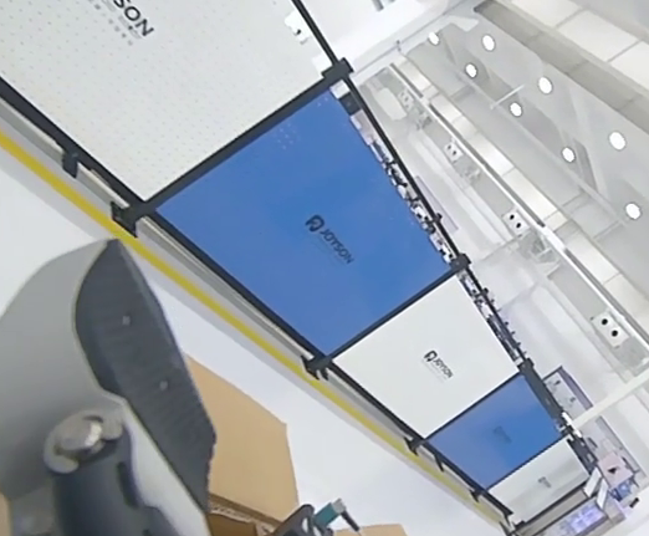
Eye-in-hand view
closest to lens, pixel x=197, y=75 or pixel x=451, y=131	pixel x=197, y=75
pixel x=438, y=96 camera distance	8.42 meters
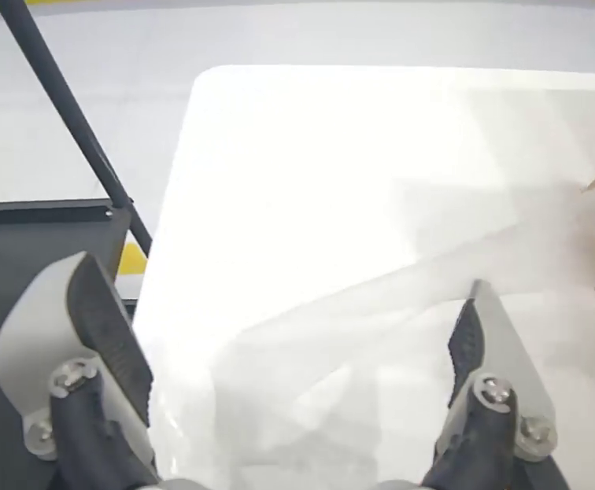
closest to lens, pixel x=342, y=414 or pixel x=370, y=16	pixel x=342, y=414
pixel x=2, y=407 camera distance	0.42 meters
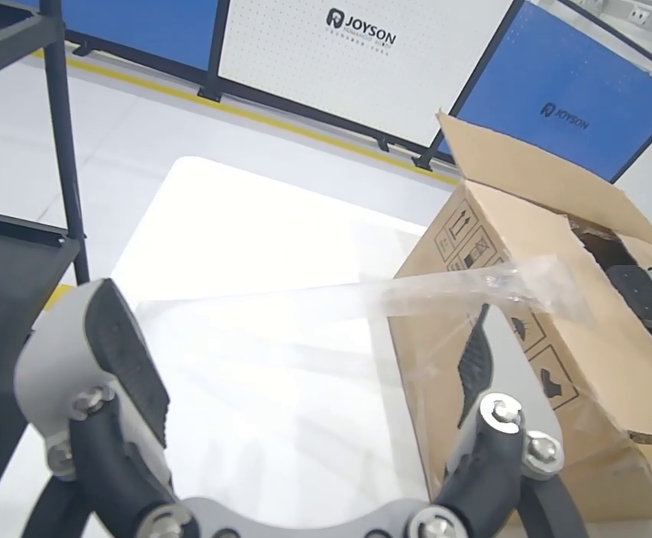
closest to lens, pixel x=197, y=72 or pixel x=0, y=176	pixel x=0, y=176
pixel x=272, y=353 camera distance	0.32 meters
